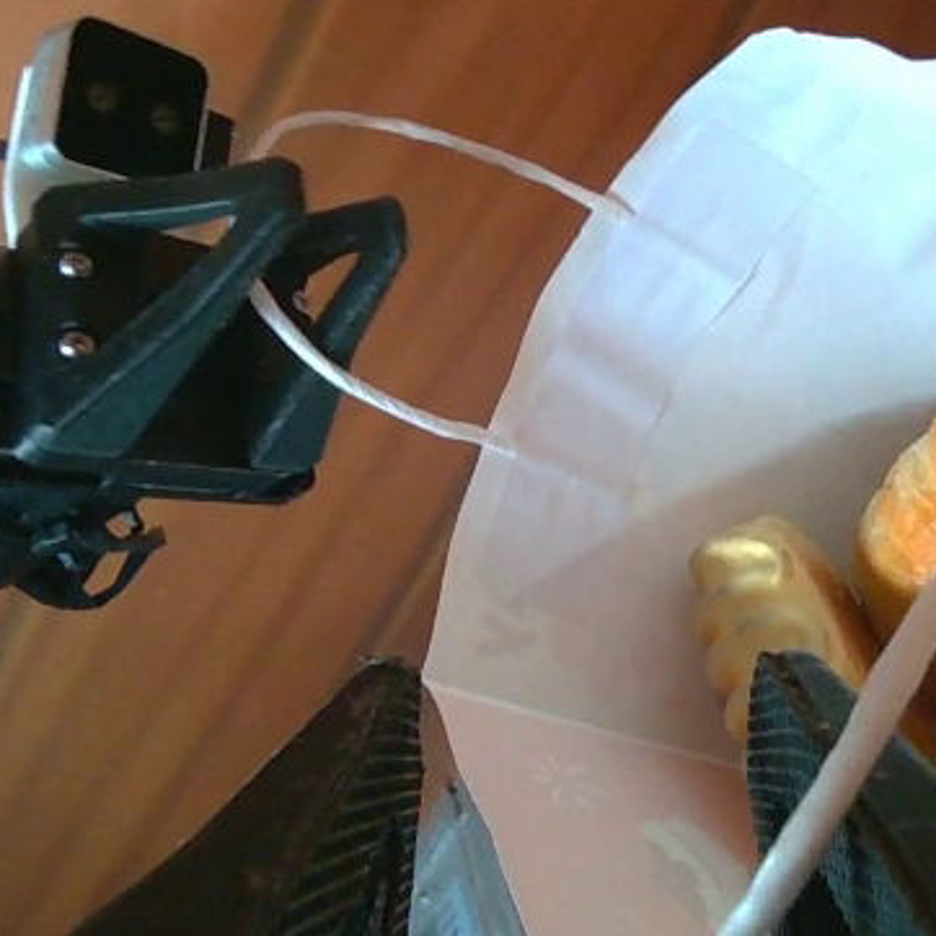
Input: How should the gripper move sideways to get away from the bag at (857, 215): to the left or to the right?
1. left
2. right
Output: 1
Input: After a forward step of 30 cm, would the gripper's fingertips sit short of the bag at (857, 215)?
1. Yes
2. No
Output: 2
